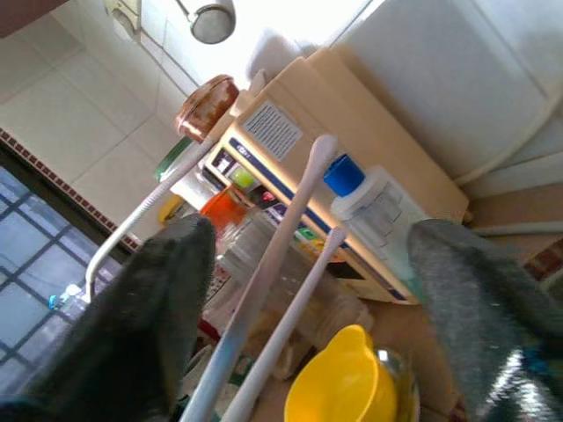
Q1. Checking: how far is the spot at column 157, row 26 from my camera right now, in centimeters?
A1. About 63.6 cm.

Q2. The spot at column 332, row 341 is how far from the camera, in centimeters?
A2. About 38.0 cm.

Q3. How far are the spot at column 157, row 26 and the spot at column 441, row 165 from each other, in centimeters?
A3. About 54.4 cm.

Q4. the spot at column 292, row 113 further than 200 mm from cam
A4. Yes.

